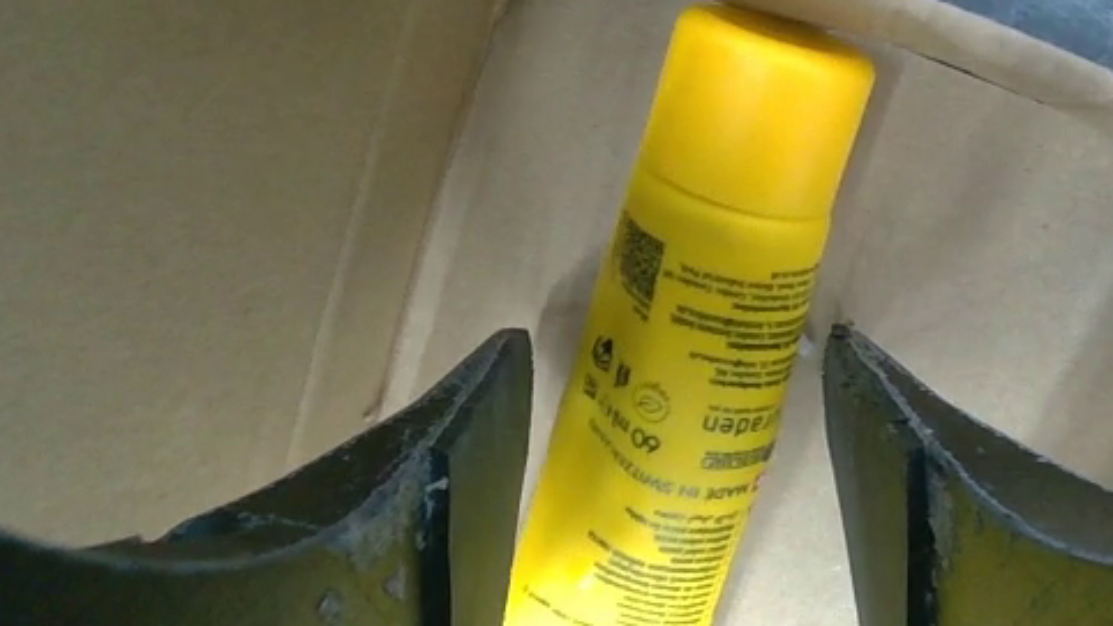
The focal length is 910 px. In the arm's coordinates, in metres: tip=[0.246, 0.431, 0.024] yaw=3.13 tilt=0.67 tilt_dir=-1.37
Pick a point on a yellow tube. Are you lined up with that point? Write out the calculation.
Yellow tube: at (682, 368)
Spot straight below the gripper: (677, 354)
Offset right in the picture ≈ 0.004 m
Offset up in the picture ≈ 0.005 m
Picture right, in the arm's axes = (cos(yaw), sin(yaw)) = (cos(3.13), sin(3.13)) = (-1.000, 0.012)
Picture up, in the arm's axes = (-sin(yaw), cos(yaw)) = (-0.012, -1.000)
Move = offset right · picture right + offset up · picture up = 0.004 · (-1.000, 0.012) + 0.005 · (-0.012, -1.000) = (-0.004, -0.005) m
New position = tip + move = (0.246, 0.431) + (-0.004, -0.005) = (0.242, 0.426) m
Length of the move = √((-0.004)² + (-0.005)²) = 0.006 m
Lined up (within 0.02 m)? 0.006 < 0.02, so yes
